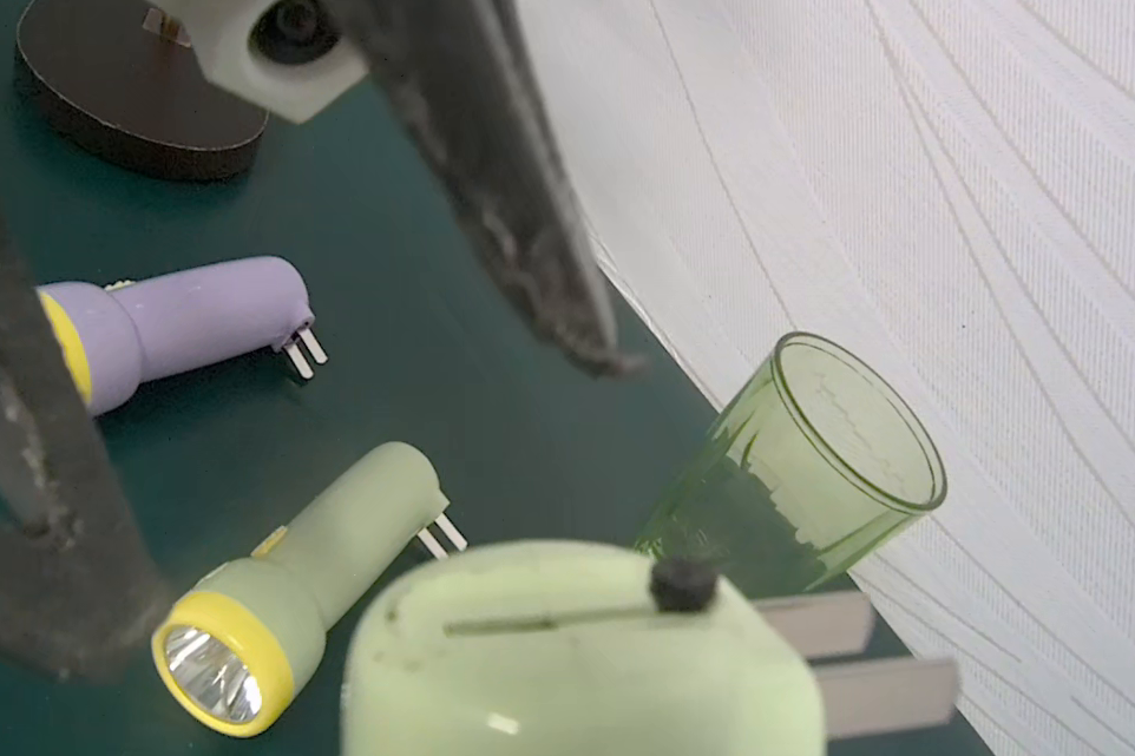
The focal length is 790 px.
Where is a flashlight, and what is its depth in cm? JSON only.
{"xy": [238, 639], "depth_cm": 24.7}
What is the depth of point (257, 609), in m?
0.252
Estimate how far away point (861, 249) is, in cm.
48.1
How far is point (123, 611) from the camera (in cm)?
8.7
